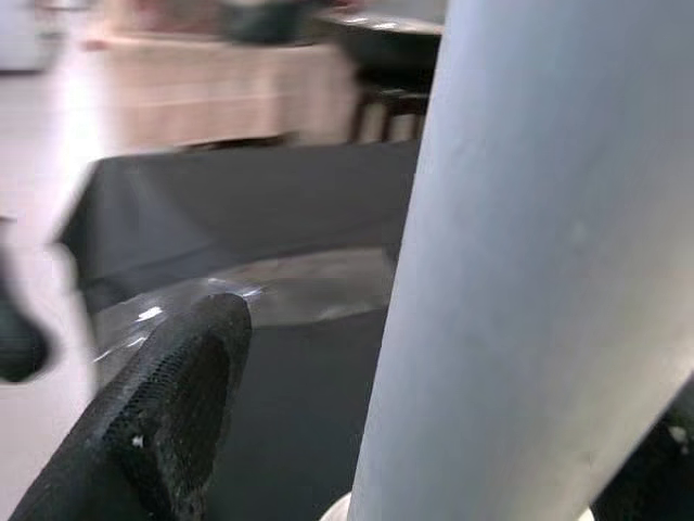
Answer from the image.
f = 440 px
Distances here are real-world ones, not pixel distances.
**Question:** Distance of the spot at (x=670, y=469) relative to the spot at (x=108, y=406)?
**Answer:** 0.079 m.

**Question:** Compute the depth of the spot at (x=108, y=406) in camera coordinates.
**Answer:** 0.061 m.

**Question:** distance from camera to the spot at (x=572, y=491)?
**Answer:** 0.064 m.

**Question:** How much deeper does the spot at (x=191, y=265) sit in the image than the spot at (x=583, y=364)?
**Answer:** 0.237 m.

